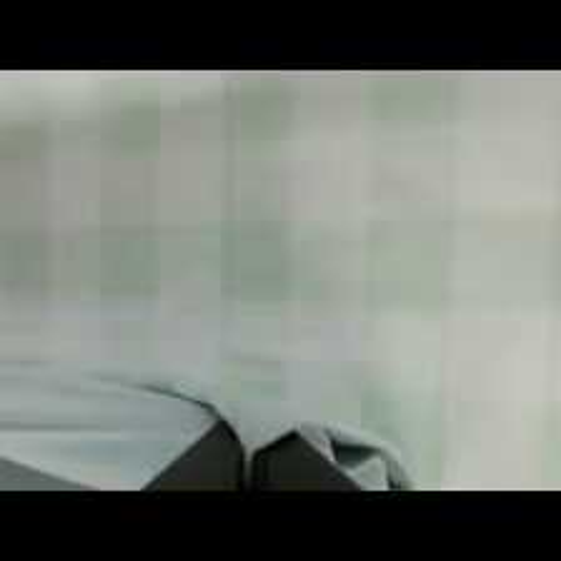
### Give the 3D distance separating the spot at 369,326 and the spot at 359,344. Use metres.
0.010

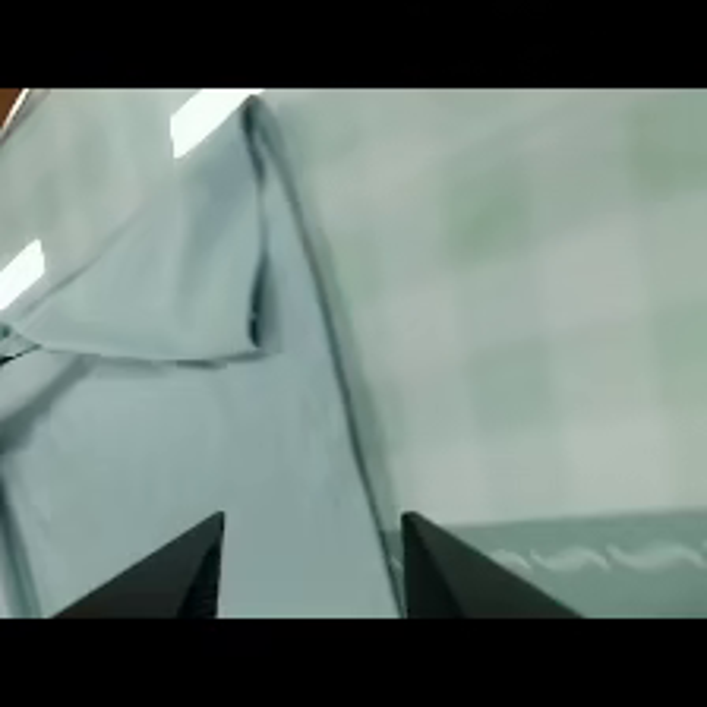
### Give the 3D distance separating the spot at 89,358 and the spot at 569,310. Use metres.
0.384

